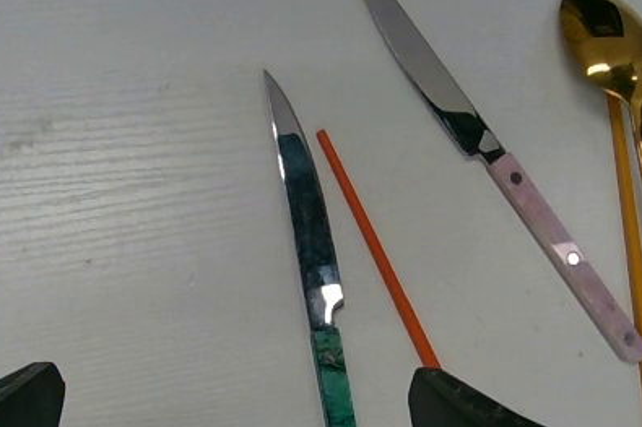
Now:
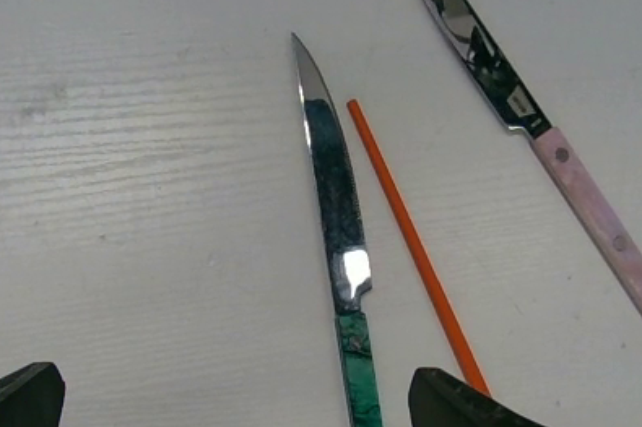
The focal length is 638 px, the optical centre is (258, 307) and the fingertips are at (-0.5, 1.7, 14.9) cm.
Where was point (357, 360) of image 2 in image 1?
[332, 373]
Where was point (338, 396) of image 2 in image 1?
[315, 408]
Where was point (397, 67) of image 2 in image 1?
[362, 100]
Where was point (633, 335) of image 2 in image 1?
[588, 344]
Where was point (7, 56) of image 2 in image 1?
out of view
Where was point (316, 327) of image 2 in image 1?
[292, 342]
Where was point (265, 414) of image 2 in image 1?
out of view
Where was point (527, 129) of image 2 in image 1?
[483, 155]
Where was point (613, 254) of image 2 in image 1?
[567, 269]
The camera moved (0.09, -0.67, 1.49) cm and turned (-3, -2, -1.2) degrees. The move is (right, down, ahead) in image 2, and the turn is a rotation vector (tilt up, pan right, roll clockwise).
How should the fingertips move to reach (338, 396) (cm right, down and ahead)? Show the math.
Match in image 1: (315, 408)
Lens distortion: small
Corrected for the turn = (315, 408) rotated by (3, 2, 1.2) degrees = (335, 376)
Parallax in y = 376 - 396 = -20 px
Pixels from centre = 376 - 307 = 69 px
Depth = (focal length · move down - pixels from centre · move ahead) / parallax = (638 · (-0.67) - 69 · 1.49) / (-20) = (-427.46 - 102.81) / (-20) = -530.27 / (-20) = 26.5 cm
Right of the camera = (x - centre x) · depth / focal length = (338 - 258) · 26.5 / 638 = 3.3 cm
Down from the camera = (y - centre y) · depth / focal length = (396 - 307) · 26.5 / 638 = 3.7 cm
Offset = (right, down, depth) - fingertips = (3.3, 3.7, 26.5) - (-0.5, 1.7, 14.9) = (3.8, 2.0, 11.6) cm
Would closing now pinch that exact spot? no
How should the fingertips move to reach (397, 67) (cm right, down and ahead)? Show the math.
Match in image 1: (362, 100)
Lens distortion: small
Corrected for the turn = (362, 100) rotated by (3, 2, 1.2) degrees = (392, 63)
Parallax in x = 392 - 397 = -5 px, too small to triangulate
Depth ≈ 27.2 cm
Right of the camera = (x - centre x) · depth / focal length = (397 - 258) · 27.2 / 638 = 5.9 cm
Down from the camera = (y - centre y) · depth / focal length = (67 - 307) · 27.2 / 638 = -10.2 cm
Offset = (right, down, depth) - fingertips = (5.9, -10.2, 27.2) - (-0.5, 1.7, 14.9) = (6.4, -11.9, 12.3) cm
Would closing now pinch that exact spot? no
